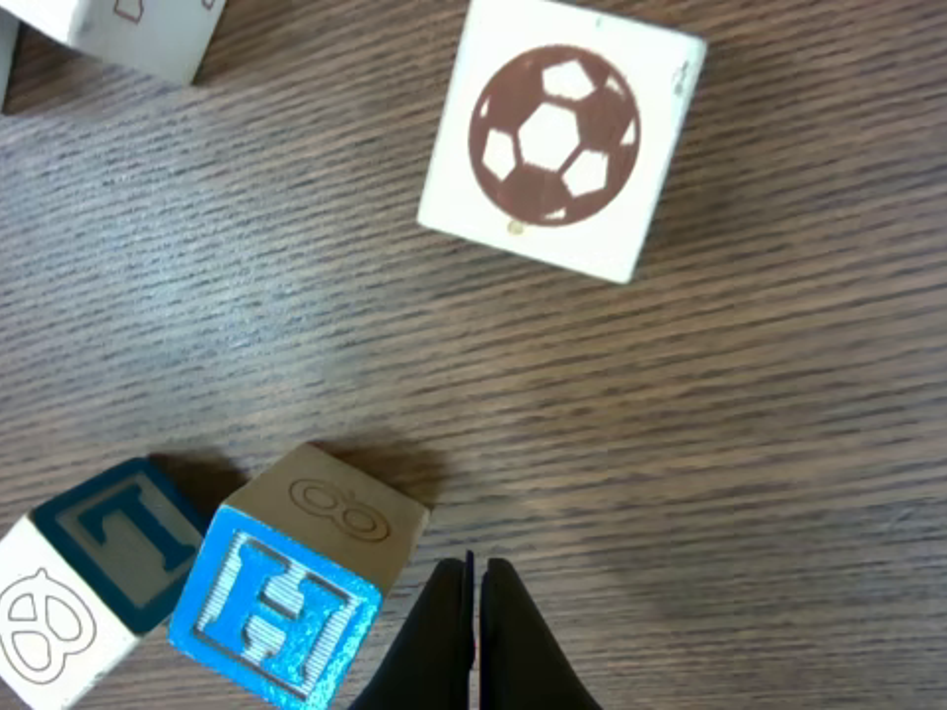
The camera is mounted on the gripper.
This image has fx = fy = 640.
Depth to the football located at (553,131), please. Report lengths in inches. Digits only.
3
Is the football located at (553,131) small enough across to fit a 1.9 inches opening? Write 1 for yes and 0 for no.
1
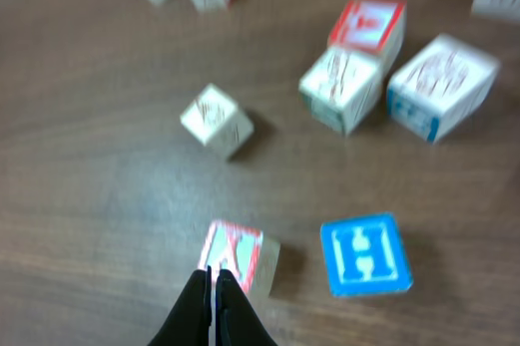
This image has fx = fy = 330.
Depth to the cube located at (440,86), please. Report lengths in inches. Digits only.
6
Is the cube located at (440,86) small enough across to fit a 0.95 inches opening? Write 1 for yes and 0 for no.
0
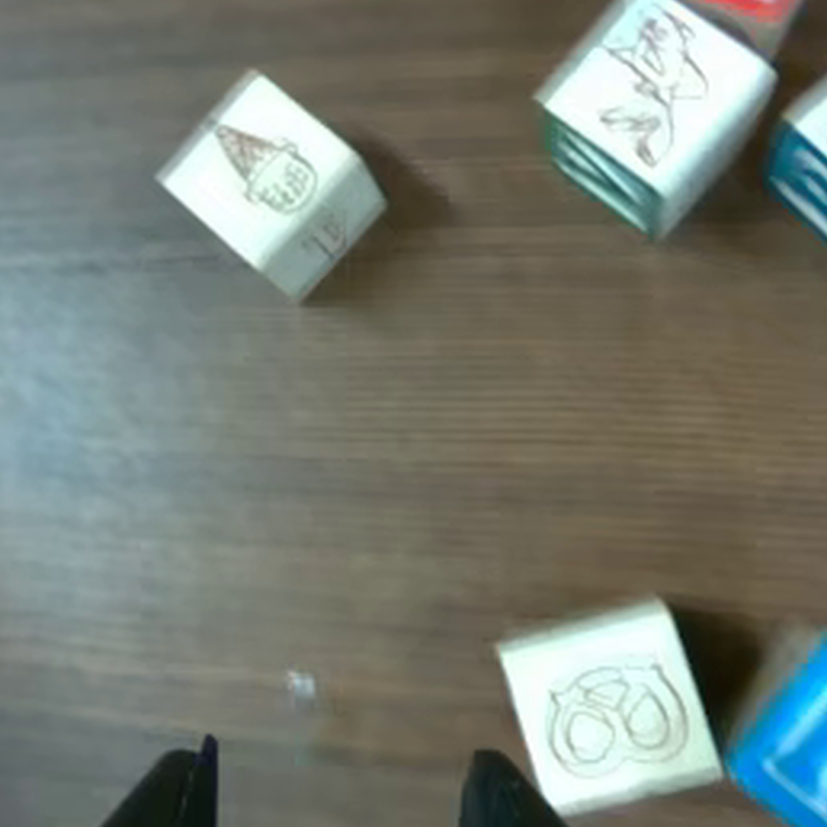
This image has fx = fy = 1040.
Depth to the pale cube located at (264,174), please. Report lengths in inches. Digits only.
8
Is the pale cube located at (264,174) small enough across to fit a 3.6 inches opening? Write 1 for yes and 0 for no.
1
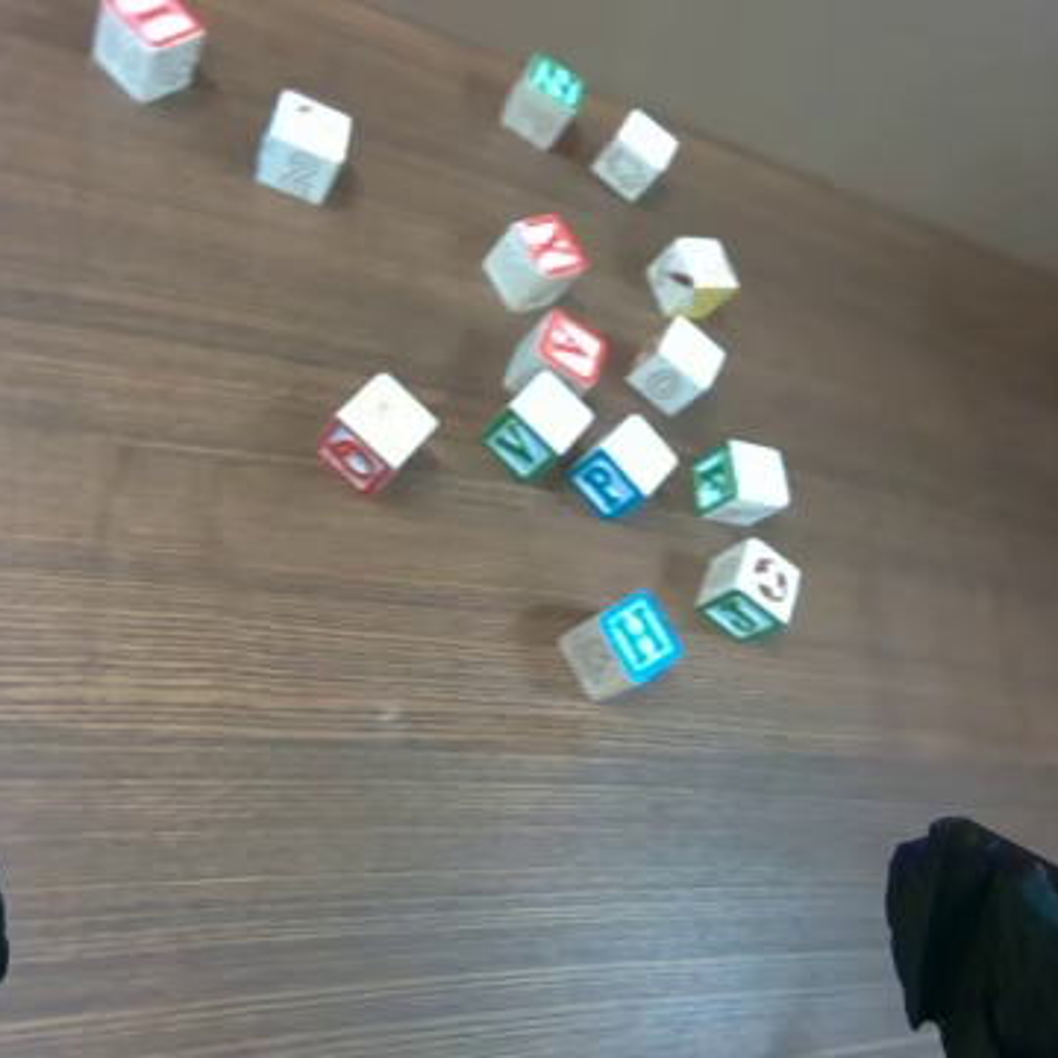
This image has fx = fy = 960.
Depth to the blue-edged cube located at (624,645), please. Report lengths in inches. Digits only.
15
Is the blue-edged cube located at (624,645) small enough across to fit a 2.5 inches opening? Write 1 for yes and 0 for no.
1
